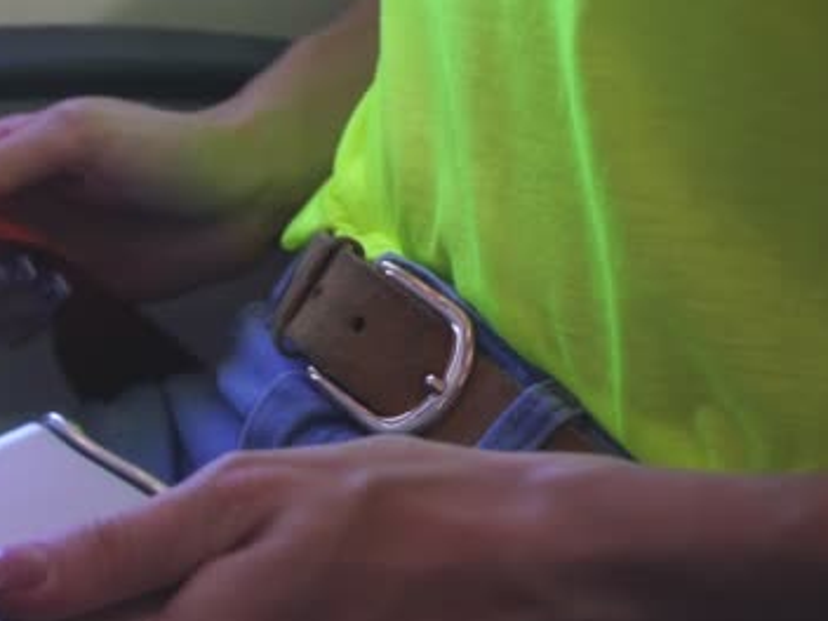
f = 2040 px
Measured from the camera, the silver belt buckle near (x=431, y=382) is 0.69 m away.
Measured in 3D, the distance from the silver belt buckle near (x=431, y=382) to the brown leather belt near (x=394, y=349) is 0.02 m.
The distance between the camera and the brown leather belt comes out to 0.70 m.
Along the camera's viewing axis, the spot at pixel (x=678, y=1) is 0.62 m out.
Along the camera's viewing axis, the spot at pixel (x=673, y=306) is 0.63 m out.
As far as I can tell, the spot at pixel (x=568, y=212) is 0.67 m from the camera.
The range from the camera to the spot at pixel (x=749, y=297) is 0.62 m.
